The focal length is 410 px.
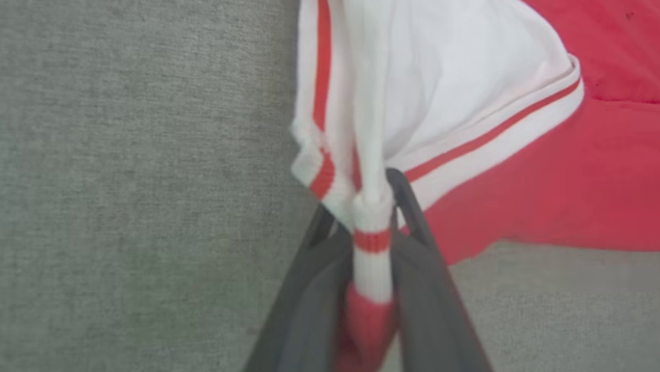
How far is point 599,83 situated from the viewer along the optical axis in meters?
0.214

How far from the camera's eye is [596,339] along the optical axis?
0.211 meters

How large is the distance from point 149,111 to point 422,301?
0.127 metres

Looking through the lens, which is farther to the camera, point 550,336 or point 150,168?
point 550,336

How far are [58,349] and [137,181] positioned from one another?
0.057 metres

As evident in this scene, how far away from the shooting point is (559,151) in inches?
7.36

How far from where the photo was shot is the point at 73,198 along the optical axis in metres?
0.148

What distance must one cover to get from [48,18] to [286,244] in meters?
0.117

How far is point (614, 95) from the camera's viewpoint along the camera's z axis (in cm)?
21.8

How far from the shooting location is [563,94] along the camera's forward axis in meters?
0.166

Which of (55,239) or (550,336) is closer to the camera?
(55,239)

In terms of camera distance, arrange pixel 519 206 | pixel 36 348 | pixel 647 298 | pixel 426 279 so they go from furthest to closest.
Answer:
pixel 647 298
pixel 519 206
pixel 36 348
pixel 426 279

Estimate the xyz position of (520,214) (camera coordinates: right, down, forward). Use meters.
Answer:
(0.088, 0.013, 0.183)

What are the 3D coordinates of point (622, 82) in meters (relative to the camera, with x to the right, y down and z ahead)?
(0.174, -0.061, 0.220)

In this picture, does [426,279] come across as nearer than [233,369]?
Yes

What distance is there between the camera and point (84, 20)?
0.155m

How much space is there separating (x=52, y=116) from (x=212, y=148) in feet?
0.170

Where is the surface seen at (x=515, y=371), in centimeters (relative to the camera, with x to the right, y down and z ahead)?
(8.7, 8.8, 19.0)

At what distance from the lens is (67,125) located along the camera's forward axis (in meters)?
0.149

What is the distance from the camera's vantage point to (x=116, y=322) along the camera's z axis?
14.7cm

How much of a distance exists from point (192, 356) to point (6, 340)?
5.5 centimetres

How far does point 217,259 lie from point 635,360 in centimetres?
23.4

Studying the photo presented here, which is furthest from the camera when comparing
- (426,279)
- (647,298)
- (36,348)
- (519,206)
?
(647,298)
